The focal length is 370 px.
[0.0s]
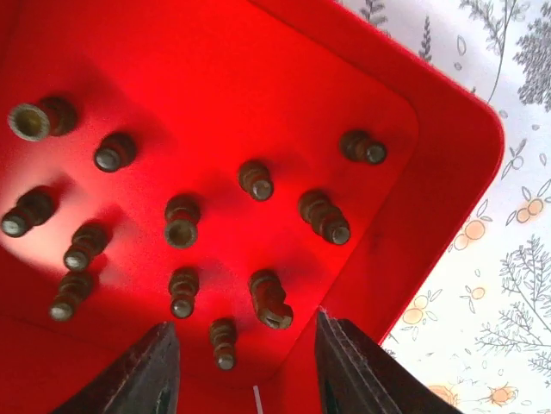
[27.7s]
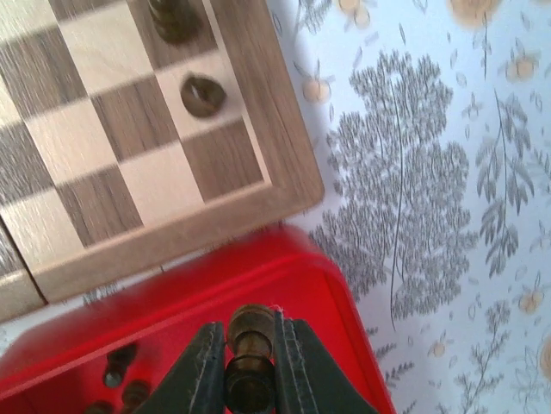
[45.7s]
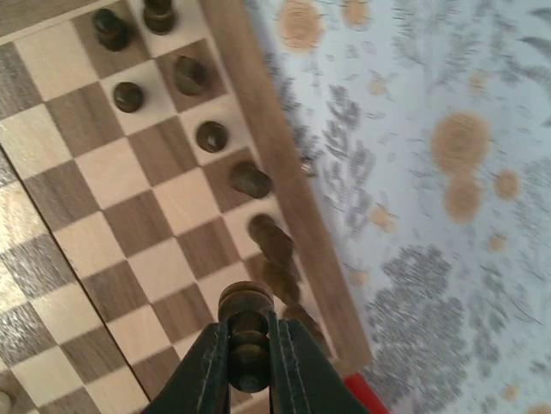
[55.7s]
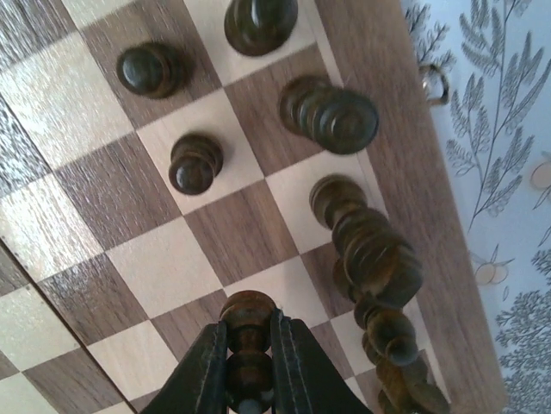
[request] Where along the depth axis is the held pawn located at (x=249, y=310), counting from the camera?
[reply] approx. 91 mm
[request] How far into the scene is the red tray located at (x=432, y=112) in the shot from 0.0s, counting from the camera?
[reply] approx. 168 mm
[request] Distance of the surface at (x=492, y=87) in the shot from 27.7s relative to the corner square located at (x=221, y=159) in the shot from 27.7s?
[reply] approx. 158 mm
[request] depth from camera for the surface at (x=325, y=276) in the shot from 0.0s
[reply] approx. 202 mm
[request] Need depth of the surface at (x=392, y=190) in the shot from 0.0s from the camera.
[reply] approx. 192 mm
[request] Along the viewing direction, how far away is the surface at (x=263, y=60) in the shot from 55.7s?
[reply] approx. 108 mm
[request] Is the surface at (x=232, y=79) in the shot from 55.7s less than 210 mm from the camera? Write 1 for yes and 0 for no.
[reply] 1
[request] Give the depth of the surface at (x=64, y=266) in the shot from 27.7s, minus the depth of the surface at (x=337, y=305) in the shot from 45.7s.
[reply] -82 mm
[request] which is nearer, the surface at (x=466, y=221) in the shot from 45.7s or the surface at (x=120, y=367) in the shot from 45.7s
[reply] the surface at (x=120, y=367) in the shot from 45.7s
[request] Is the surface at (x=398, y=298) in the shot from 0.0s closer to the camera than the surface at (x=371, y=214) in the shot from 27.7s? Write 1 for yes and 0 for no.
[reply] 1
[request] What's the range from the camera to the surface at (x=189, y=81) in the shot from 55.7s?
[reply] approx. 107 mm
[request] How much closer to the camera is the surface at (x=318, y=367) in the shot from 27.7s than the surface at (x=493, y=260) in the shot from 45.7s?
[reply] 240 mm
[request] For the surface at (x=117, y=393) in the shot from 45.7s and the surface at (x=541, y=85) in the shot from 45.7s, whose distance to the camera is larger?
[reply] the surface at (x=541, y=85) in the shot from 45.7s
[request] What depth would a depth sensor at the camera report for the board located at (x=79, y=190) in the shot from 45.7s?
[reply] approx. 190 mm
